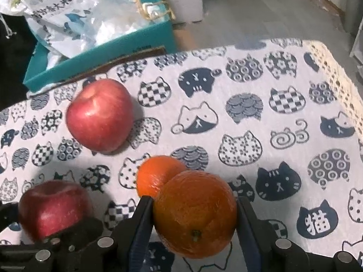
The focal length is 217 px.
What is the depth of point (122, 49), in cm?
37.5
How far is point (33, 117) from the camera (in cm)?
25.5
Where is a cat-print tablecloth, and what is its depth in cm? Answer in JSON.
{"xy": [307, 118], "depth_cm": 19.6}
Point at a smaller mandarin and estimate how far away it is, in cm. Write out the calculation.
Location: (155, 176)
Edge pixels: (137, 191), (173, 158)
Size in pixels = sqrt((173 - 137)^2 + (191 - 158)^2) = 49 px
Real size ≈ 4.0 cm
Distance from the camera = focal length * real size / size in pixels = 217 * 4.0 / 49 = 17.7 cm
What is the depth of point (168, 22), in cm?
35.9
